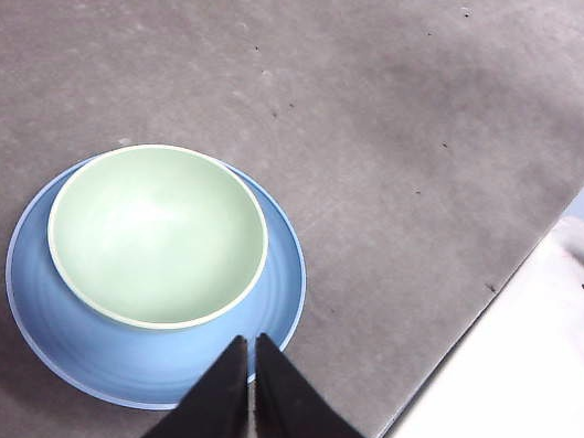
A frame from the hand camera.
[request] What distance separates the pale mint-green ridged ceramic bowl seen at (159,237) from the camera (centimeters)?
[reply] 37.8 centimeters
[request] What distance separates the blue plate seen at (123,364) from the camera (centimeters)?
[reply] 32.2 centimeters
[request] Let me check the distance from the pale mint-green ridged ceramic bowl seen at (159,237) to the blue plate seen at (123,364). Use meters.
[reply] 0.099 meters
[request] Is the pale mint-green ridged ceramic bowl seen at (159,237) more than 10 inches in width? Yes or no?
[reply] no
